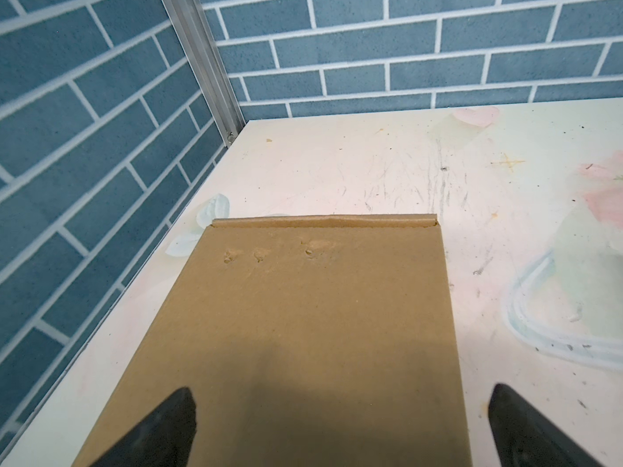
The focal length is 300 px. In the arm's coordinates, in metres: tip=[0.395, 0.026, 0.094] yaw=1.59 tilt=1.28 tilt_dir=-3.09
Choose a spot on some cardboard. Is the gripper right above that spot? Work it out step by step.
Cardboard: at (302, 328)
Where the gripper would land: (346, 432)
Gap right in the image ≈ -0.021 m
Gap up in the image ≈ 0.043 m
Image right, in the arm's axes = (cos(yaw), sin(yaw)) = (cos(1.59), sin(1.59)) = (-0.019, 1.000)
Image up, in the arm's axes = (-sin(yaw), cos(yaw)) = (-1.000, -0.019)
Move = gap right × image right + gap up × image up = -0.021 × (-0.019, 1.000) + 0.043 × (-1.000, -0.019) = (-0.043, -0.022) m
Target = tip + move = (0.395, 0.026) + (-0.043, -0.022) = (0.352, 0.004) m
Distance to move = √((-0.043)² + (-0.022)²) = 0.048 m
Lined up (within 0.02 m)? 0.048 ≥ 0.02, so no
